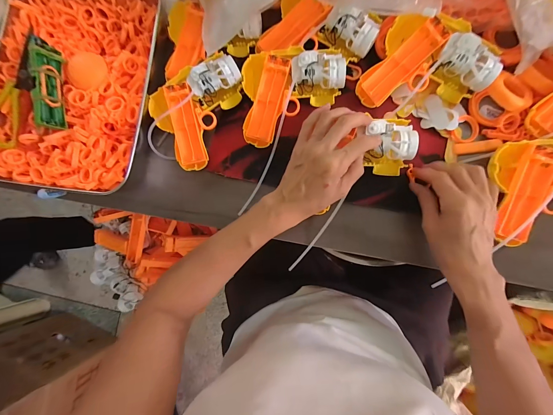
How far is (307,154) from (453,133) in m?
0.200

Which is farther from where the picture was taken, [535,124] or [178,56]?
[178,56]

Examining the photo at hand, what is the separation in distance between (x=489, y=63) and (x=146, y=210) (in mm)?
476

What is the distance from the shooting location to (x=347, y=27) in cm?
32.5

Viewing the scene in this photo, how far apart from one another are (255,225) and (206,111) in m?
0.179

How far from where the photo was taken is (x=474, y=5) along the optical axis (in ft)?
1.059

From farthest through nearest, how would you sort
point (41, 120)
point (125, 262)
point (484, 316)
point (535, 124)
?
point (125, 262)
point (41, 120)
point (535, 124)
point (484, 316)

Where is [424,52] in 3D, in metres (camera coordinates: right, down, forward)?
(0.186, -0.194, 0.325)

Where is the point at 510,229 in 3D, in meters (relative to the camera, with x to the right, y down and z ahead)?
(0.276, 0.026, 0.306)

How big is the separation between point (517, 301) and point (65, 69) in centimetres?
82.8

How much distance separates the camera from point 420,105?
1.130ft

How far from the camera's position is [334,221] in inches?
13.30

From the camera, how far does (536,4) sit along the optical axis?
260mm

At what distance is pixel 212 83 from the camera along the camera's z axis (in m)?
0.349

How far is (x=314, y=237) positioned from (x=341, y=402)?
182 millimetres

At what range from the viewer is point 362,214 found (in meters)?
0.341

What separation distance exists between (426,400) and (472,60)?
365 mm

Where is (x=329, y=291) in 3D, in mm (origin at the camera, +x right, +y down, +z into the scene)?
(88, 139, 428)

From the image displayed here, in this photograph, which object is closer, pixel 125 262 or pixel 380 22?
pixel 380 22

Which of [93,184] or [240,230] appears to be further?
[93,184]

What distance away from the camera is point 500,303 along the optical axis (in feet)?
0.886

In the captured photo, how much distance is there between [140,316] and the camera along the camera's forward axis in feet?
0.971

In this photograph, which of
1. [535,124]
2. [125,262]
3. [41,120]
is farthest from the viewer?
[125,262]
